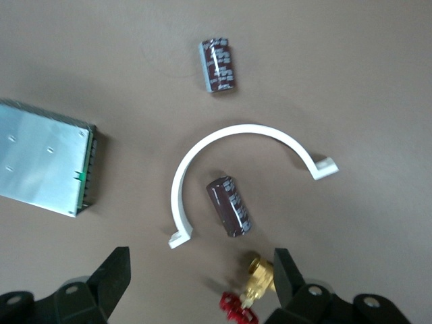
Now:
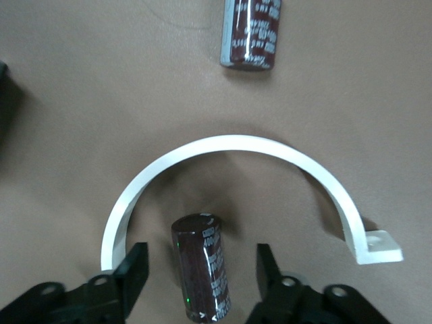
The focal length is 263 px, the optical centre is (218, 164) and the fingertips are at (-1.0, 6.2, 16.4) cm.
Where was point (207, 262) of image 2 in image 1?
[229, 200]
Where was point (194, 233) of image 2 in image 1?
[218, 185]
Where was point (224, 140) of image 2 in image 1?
[222, 131]
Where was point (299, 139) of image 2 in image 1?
[264, 119]
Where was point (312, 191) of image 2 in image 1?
[281, 147]
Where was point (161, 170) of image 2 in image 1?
[193, 156]
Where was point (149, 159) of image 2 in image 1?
[184, 153]
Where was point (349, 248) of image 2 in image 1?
[309, 173]
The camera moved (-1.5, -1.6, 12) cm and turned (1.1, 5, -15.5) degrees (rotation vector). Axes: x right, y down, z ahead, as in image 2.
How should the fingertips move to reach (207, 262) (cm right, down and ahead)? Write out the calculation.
Same point in image 1: (229, 200)
Lens distortion: small
Without the rotation = (229, 200) rotated by (-1.1, -5, 15.5) degrees = (196, 204)
Disparity in y = 204 - 262 = -58 px
Pixels from centre = 204 - 164 = 40 px
Depth = (focal length * move down - pixels from centre * move ahead) / disparity = (263 * (-1.6) - 40 * 12) / (-58) = (-420.8 - 480) / (-58) = -900.8 / (-58) = 15.5 cm
Right of the camera = (x - centre x) * depth / focal length = (207 - 218) * 15.5 / 263 = -0.6 cm
Down from the camera = (y - centre y) * depth / focal length = (262 - 164) * 15.5 / 263 = 5.8 cm
From the fingertips = (right, down, depth) - fingertips = (-0.6, 5.8, 15.5) - (-1.0, 6.2, 16.4) = (0.4, -0.4, -0.9) cm
Between the fingers? yes
